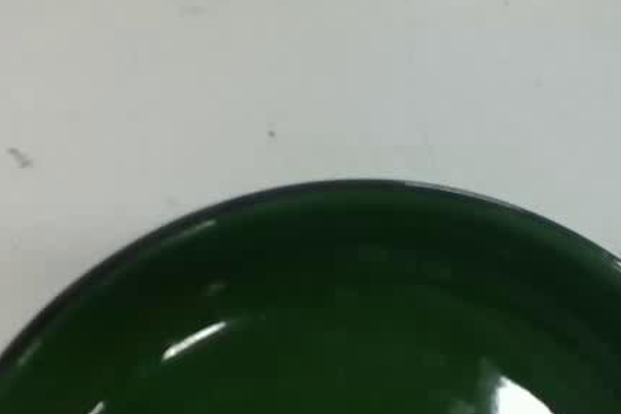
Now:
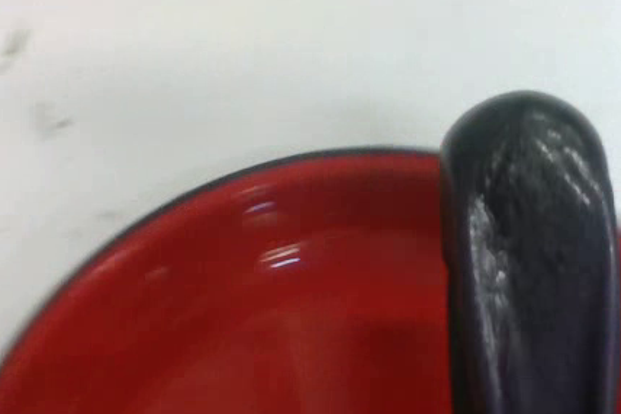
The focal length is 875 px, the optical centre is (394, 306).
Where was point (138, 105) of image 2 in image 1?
out of view
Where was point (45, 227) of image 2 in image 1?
out of view
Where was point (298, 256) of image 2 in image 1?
out of view
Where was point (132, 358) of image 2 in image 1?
out of view
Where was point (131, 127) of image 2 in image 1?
out of view
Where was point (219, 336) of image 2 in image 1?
out of view
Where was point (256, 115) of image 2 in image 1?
out of view
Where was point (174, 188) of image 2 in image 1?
out of view
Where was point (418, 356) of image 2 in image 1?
out of view
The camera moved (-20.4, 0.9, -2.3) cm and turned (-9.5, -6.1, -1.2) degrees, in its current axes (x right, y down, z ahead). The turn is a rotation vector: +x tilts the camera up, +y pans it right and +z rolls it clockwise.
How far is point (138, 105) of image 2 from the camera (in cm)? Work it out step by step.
Same point in image 1: out of view, so can't triangulate
Depth by eye ≈ 32.2 cm
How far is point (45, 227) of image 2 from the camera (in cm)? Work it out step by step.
Same point in image 1: out of view, so can't triangulate
Depth by eye ≈ 31.3 cm
